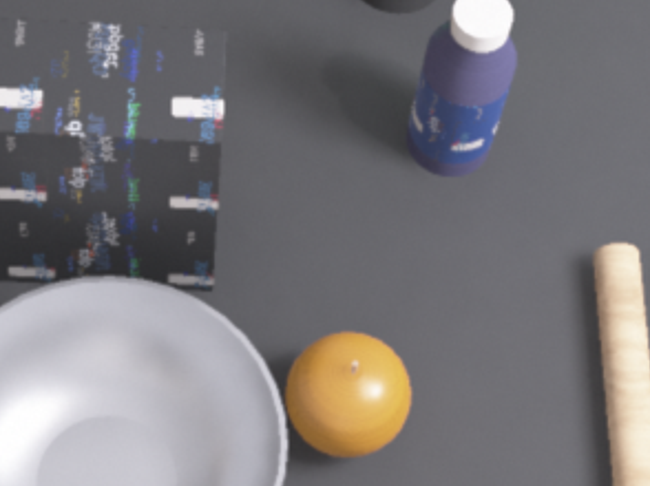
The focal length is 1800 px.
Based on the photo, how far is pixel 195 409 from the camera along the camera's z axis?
36.55 inches

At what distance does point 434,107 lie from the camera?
0.97 metres

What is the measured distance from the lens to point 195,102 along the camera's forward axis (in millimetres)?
842

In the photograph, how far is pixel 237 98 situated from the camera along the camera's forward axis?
1033mm

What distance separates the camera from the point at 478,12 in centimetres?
91.9

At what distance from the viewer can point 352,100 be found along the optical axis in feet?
3.41

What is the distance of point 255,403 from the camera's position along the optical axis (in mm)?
904

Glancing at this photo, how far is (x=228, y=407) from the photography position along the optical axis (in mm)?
919

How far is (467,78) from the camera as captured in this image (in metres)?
0.94

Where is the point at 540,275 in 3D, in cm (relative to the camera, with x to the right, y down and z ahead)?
(11.9, 1.8, 99.5)
